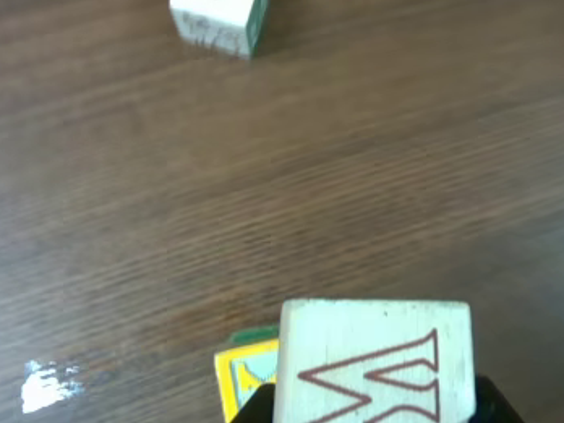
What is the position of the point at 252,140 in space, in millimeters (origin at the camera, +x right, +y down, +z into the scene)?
(-12, -31, 233)

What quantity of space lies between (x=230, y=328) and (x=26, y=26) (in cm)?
15.3

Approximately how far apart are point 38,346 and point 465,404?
0.187m

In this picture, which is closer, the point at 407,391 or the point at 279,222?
the point at 407,391

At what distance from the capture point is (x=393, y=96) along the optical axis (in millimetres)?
235

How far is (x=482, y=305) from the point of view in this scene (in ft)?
0.718

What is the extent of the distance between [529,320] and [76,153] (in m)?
0.205

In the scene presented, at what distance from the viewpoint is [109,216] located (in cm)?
22.9

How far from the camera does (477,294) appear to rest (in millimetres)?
220

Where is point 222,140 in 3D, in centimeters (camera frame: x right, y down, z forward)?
(-2.4, -3.0, 23.3)

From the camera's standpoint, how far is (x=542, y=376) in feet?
0.699

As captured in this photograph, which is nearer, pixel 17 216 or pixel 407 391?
pixel 407 391

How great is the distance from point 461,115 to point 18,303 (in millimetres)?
200

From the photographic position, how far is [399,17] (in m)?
0.242

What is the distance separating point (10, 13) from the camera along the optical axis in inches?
9.61

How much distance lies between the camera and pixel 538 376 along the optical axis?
0.699ft

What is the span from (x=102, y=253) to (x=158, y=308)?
3.1 centimetres

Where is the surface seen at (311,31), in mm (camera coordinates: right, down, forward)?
(14, -81, 241)

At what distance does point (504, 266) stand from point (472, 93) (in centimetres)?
8.2

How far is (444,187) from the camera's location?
228 mm

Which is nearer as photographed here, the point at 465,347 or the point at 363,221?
the point at 465,347
